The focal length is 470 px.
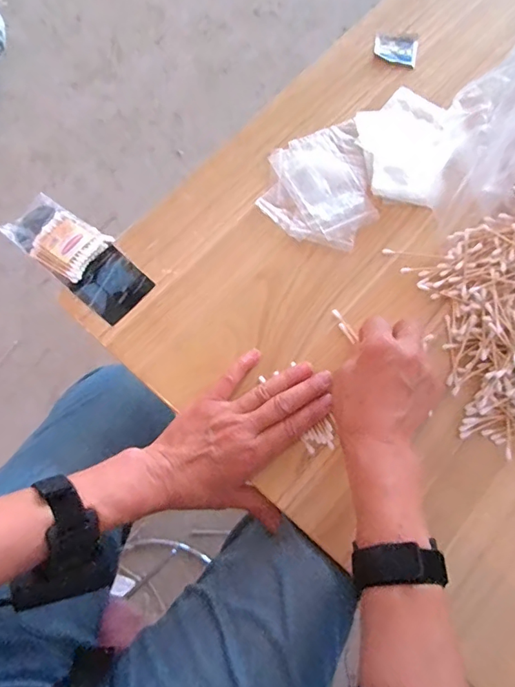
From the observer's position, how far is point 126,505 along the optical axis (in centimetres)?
36.3

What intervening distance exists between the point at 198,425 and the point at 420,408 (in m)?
0.187

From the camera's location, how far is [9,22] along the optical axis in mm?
1273

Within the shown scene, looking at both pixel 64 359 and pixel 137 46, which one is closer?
pixel 64 359

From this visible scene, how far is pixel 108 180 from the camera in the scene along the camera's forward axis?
45.67 inches

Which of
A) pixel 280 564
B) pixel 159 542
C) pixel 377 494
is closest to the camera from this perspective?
pixel 377 494

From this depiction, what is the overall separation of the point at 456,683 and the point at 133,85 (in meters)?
1.334

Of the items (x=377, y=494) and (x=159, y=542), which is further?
(x=159, y=542)

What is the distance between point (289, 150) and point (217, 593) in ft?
1.471

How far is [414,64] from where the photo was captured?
1.829ft

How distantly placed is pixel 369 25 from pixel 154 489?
0.591m

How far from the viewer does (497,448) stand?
0.428 metres

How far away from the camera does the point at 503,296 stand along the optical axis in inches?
17.90

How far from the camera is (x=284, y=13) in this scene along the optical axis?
1.288m

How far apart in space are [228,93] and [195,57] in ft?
0.405

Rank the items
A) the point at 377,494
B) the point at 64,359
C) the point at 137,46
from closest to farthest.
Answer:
the point at 377,494 → the point at 64,359 → the point at 137,46

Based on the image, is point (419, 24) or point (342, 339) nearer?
point (342, 339)

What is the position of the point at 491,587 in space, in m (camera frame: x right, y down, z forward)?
(0.200, 0.208, 0.403)

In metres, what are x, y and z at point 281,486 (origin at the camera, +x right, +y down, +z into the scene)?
(0.021, 0.127, 0.420)

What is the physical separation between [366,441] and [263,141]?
0.352 m

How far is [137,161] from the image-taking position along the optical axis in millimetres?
1183

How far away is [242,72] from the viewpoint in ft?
4.208

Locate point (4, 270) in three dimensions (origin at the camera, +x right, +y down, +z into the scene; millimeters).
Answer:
(-568, -165, 1060)
